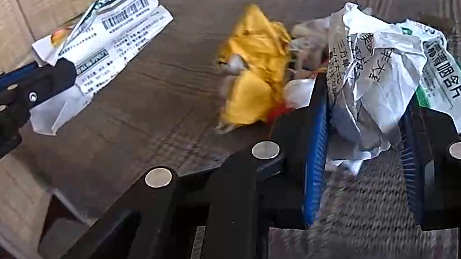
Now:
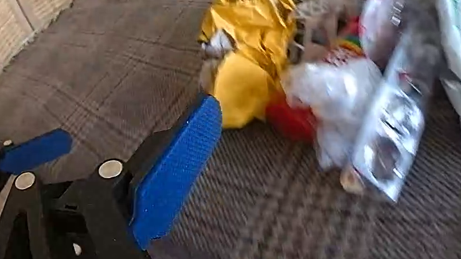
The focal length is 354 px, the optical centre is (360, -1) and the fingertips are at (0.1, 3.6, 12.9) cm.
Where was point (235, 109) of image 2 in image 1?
[247, 110]
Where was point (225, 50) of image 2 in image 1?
[240, 69]
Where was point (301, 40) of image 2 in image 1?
[294, 67]
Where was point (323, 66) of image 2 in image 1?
[311, 82]
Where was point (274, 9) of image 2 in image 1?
[277, 42]
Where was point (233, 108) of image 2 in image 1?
[245, 110]
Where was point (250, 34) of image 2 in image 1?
[258, 59]
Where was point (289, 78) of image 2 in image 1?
[287, 89]
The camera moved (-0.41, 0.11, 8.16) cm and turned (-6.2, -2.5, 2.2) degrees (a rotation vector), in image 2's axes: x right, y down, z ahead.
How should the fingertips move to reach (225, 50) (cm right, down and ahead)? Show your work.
Match in image 1: (240, 69)
Lens distortion: small
Without the rotation = (240, 69) rotated by (6.2, 2.5, -2.2) degrees = (261, 33)
Shift in x = 261 - 225 = 36 px
Pixels from centre = 261 - 360 = -99 px
Depth = (focal length · move right - pixels from centre · move ahead) / shift = (354 · (-0.41) - (-99) · 8.16) / 36 = (-145.14 - (-807.84)) / 36 = 662.7 / 36 = 18.4 cm
Right of the camera ≈ -7.4 cm
Down from the camera ≈ 2.9 cm
Offset = (right, down, depth) - fingertips = (-7.4, 2.9, 18.4) - (0.1, 3.6, 12.9) = (-7.5, -0.7, 5.5) cm
If I closed now, would that point be between the fingertips? no
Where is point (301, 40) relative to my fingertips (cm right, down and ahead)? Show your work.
Match in image 1: (294, 67)
Lens distortion: too large to triangulate
Depth by eye ≈ 23.5 cm
Right of the camera = (x - centre x) · depth / focal length = (301 - 360) · 23.5 / 354 = -3.9 cm
Down from the camera = (y - centre y) · depth / focal length = (40 - (-1)) · 23.5 / 354 = 2.7 cm
Offset = (right, down, depth) - fingertips = (-3.9, 2.7, 23.5) - (0.1, 3.6, 12.9) = (-4.0, -0.9, 10.6) cm
If I closed now, would that point be between the fingertips? no
